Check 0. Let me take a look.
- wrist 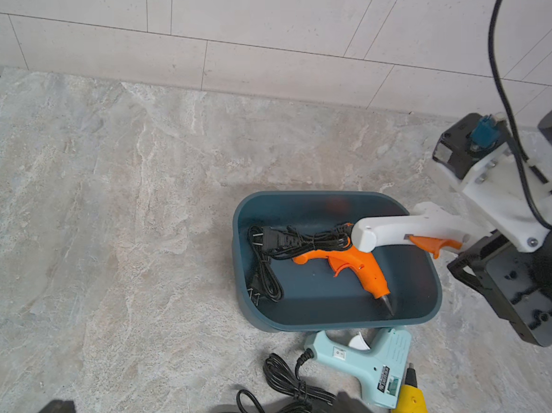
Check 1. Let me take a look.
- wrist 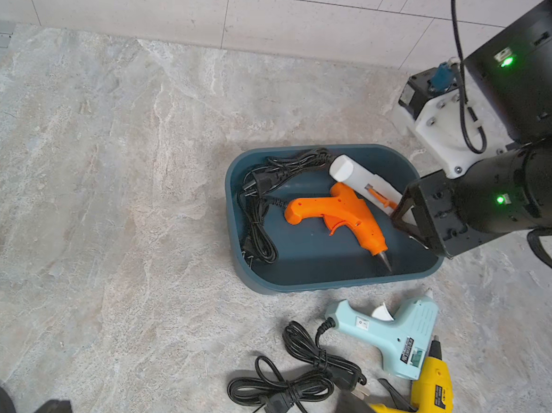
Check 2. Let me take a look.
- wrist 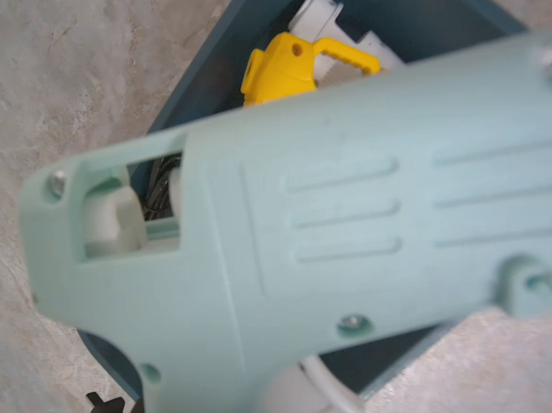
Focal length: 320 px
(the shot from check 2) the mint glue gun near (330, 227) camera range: 5.1 cm
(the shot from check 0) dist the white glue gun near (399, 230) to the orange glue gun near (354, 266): 12.1 cm
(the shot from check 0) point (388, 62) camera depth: 62.8 cm
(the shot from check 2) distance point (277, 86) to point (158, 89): 10.5 cm
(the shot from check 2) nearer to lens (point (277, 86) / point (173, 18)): Point (277, 86)
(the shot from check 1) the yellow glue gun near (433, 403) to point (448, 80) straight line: 29.4 cm
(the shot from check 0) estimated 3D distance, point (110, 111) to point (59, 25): 15.6 cm
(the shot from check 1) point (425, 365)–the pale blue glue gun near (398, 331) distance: 4.2 cm
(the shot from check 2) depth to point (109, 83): 21.1 cm
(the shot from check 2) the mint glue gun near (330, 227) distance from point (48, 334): 29.4 cm
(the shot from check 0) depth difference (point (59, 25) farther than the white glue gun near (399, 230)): 11.5 cm
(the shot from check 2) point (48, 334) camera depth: 23.5 cm
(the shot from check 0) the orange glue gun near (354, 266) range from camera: 45.1 cm
